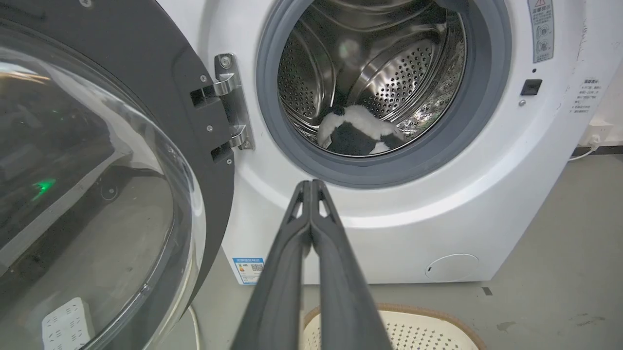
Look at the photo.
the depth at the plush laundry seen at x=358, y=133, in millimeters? around 531 mm
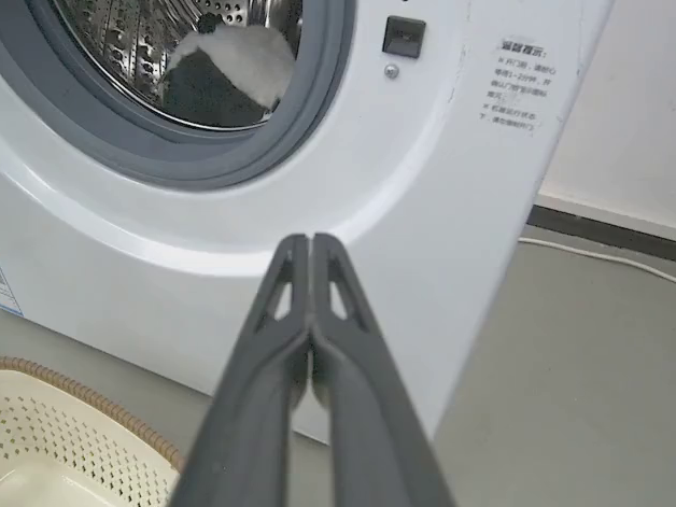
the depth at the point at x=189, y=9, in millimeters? around 620 mm
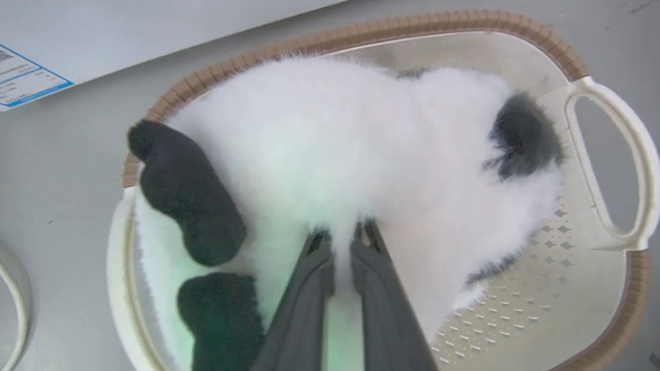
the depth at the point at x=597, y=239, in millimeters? around 202 mm
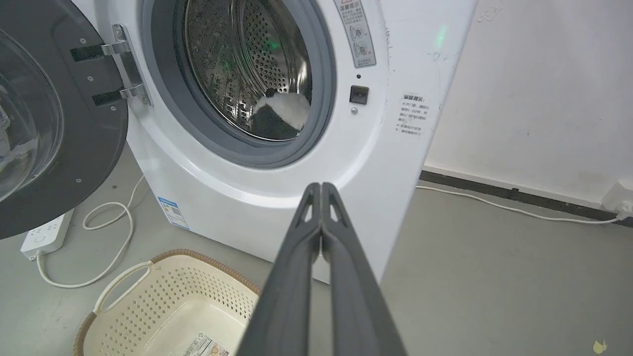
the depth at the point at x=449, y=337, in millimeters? around 513 mm
